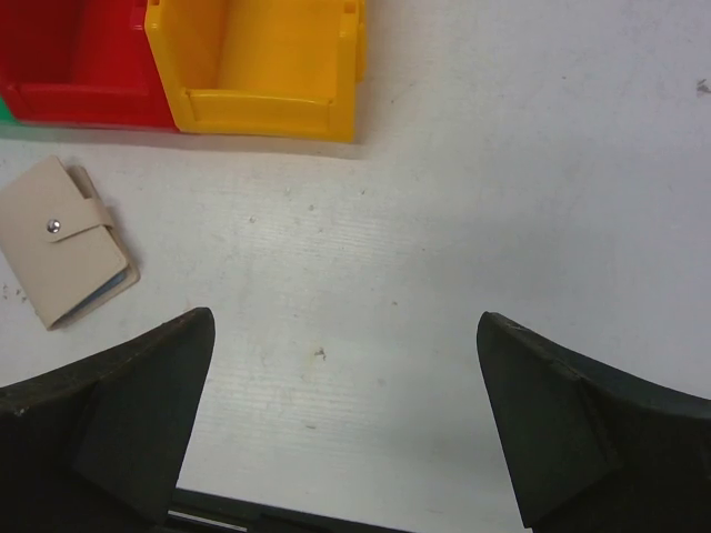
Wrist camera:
Centering the tool tip on the red bin near x=78, y=66 calls for a sideways translation of 21 cm left.
For the fingertips to be even with the red bin near x=78, y=66, the arm must advance 25 cm.
The camera is separated from the card holder near x=62, y=247 by 31 cm.
Aligning the TCP with the card holder near x=62, y=247 requires a shift to the left.
